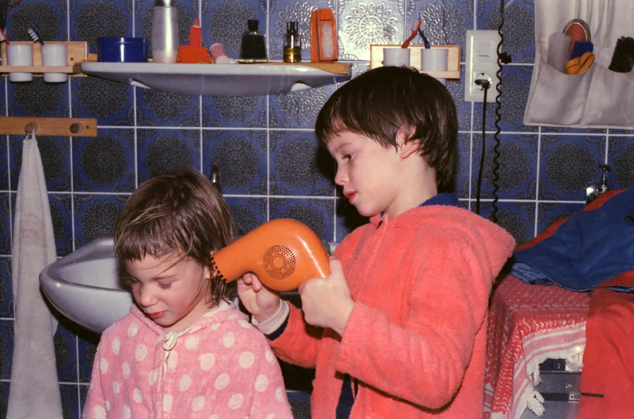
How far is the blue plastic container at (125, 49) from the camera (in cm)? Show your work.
Opposite edges: (97, 49), (147, 49)
Real span ≈ 14.7 cm
Span in pixels = 147 - 97 = 50 px
Focal length ≈ 660 px
Depth = focal length · real span / span in pixels = 660 · 14.7 / 50 = 194.0 cm
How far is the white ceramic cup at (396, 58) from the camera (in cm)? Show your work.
Opposite edges: (383, 57), (410, 57)
Real span ≈ 8.0 cm
Span in pixels = 410 - 383 = 27 px
Depth = focal length · real span / span in pixels = 660 · 8.0 / 27 = 195.6 cm
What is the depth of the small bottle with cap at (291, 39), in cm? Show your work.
Opposite edges: (292, 21), (291, 63)
Real span ≈ 12.6 cm
Span in pixels = √((292 - 291)² + (63 - 21)²) = 42 px
Depth = focal length · real span / span in pixels = 660 · 12.6 / 42 = 198.0 cm
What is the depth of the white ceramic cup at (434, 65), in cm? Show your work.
Opposite edges: (444, 48), (444, 84)
Real span ≈ 10.8 cm
Span in pixels = 84 - 48 = 36 px
Depth = focal length · real span / span in pixels = 660 · 10.8 / 36 = 198.0 cm
